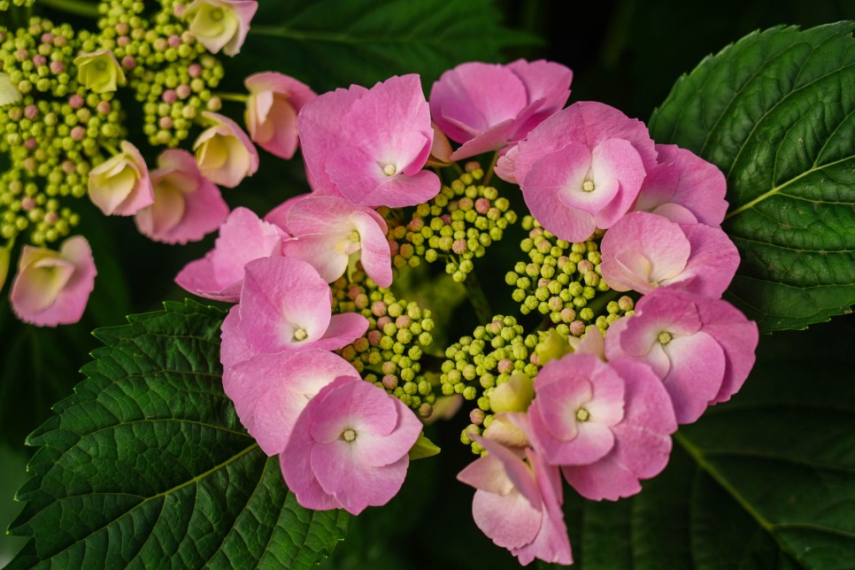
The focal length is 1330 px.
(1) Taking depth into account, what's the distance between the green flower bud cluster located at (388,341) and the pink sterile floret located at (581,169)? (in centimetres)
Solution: 6.0cm
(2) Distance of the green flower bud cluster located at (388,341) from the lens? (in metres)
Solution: 0.310m
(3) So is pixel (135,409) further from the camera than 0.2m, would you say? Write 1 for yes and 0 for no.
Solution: 1
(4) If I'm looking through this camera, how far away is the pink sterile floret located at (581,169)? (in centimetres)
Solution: 30.9cm
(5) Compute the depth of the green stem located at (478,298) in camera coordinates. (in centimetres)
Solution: 33.2cm
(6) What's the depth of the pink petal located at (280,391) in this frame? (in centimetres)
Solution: 30.0cm
